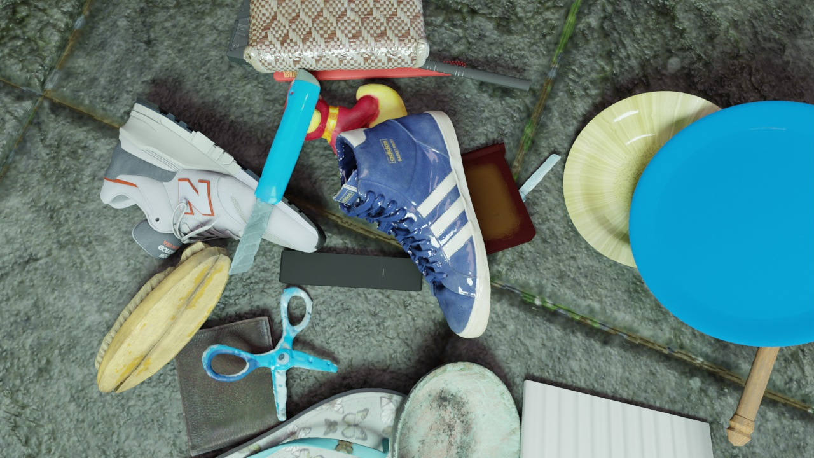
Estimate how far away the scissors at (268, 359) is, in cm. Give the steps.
Edge pixels: (207, 374), (310, 297)
Actual size parallel to the image plane: about 12.8 cm
Size in the image = sqrt((310 - 207)^2 + (374 - 297)^2) = 129 px
Focal length: about 580 px
Depth = focal length * actual size / size in the image = 580 * 12.8 / 129 = 57.6 cm
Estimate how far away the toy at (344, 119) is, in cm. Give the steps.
Edge pixels: (305, 139), (395, 91)
Actual size parallel to the image plane: about 10.9 cm
Size in the image = sqrt((395 - 305)^2 + (139 - 91)^2) = 102 px
Depth = focal length * actual size / size in the image = 580 * 10.9 / 102 = 62.0 cm
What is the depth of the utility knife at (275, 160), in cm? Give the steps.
Edge pixels: (309, 72), (243, 273)
Actual size parallel to the image plane: about 19.5 cm
Size in the image = sqrt((309 - 243)^2 + (273 - 72)^2) = 212 px
Depth = focal length * actual size / size in the image = 580 * 19.5 / 212 = 53.3 cm
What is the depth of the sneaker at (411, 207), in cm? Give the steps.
Edge pixels: (411, 114), (469, 338)
Actual size parallel to the image plane: about 22.5 cm
Size in the image = sqrt((469 - 411)^2 + (338 - 114)^2) = 231 px
Depth = focal length * actual size / size in the image = 580 * 22.5 / 231 = 56.5 cm
